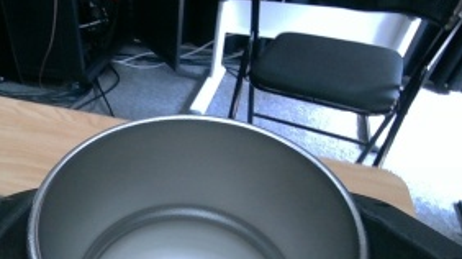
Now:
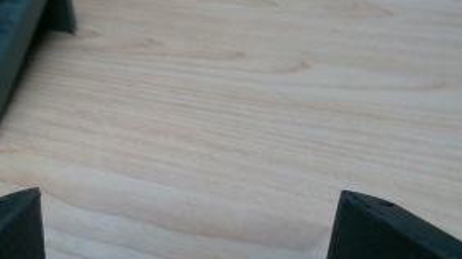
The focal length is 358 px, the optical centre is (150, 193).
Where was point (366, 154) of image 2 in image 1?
out of view
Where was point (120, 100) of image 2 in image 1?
out of view
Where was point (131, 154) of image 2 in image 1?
out of view
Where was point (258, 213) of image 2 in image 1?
out of view
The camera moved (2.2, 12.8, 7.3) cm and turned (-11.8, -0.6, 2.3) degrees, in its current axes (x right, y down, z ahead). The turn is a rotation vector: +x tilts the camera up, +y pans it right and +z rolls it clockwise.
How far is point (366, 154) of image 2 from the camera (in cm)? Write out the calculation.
Same point in image 1: out of view, so can't triangulate
Estimated depth ≈ 14.9 cm
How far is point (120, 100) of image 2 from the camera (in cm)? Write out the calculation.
Same point in image 1: out of view, so can't triangulate
Estimated depth ≈ 17.3 cm
